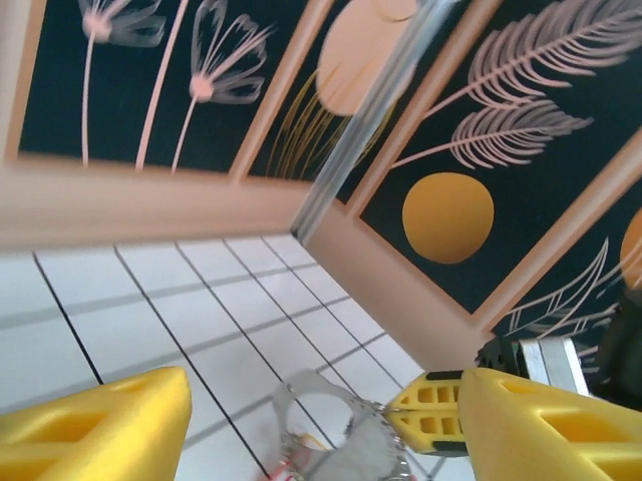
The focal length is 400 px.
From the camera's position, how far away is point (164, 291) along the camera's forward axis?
1.804 feet

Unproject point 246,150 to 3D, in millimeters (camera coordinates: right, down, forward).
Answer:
(-125, -158, 683)

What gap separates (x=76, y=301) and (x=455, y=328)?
2.082ft

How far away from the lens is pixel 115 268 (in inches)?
21.19

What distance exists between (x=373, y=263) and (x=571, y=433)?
0.793 metres

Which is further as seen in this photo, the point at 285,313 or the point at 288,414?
the point at 285,313

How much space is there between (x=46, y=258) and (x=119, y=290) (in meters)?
0.095

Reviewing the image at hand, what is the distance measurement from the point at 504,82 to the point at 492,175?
0.162m

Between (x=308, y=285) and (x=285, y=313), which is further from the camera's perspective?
(x=308, y=285)

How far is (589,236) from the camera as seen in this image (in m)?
0.631

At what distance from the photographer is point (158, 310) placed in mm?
516

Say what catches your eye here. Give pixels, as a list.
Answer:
- keyring (346,441)

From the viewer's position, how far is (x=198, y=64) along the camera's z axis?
521mm

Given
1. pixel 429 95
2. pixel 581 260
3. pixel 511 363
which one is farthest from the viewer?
pixel 429 95

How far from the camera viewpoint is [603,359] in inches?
10.84

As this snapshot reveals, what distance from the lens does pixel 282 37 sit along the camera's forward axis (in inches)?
22.95

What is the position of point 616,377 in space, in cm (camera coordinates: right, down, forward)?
(20.2, 9.1, 26.6)

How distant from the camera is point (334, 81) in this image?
0.720m
